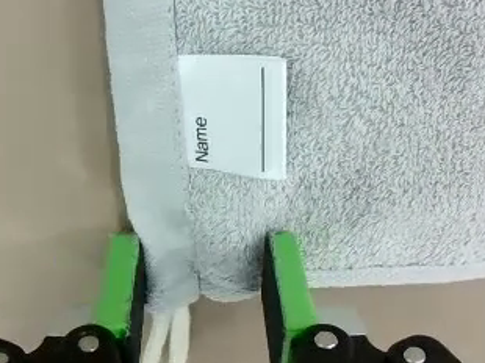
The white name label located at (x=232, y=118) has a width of 1 inch.
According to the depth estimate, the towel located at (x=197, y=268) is 6 inches from the camera.
